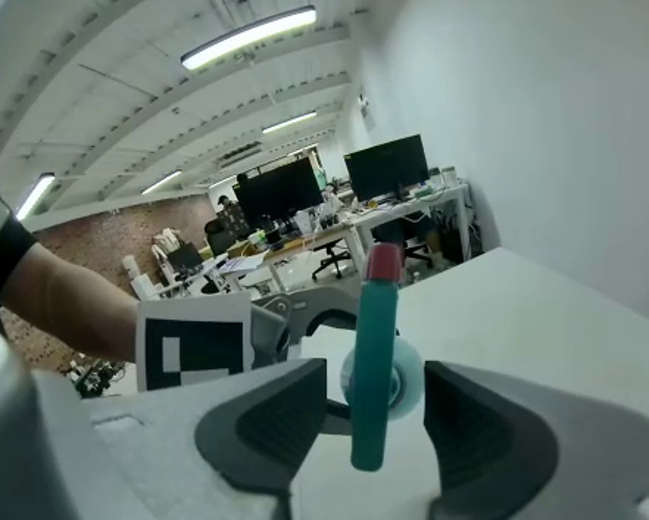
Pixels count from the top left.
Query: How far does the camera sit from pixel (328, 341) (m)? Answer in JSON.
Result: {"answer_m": 0.483}
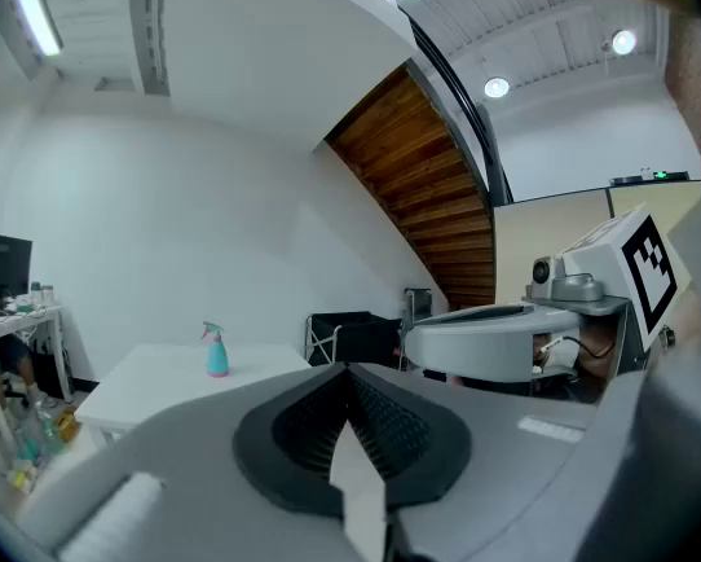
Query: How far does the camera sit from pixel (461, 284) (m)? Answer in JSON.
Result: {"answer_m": 2.836}
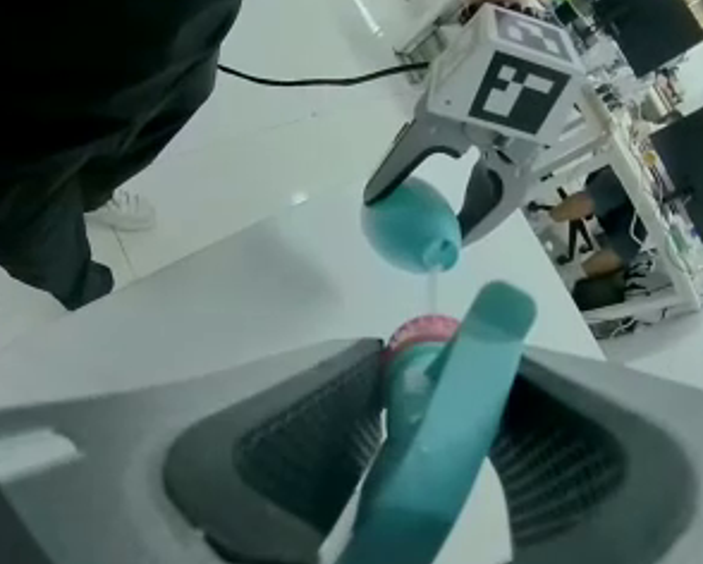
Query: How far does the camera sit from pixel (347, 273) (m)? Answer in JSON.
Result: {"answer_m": 0.395}
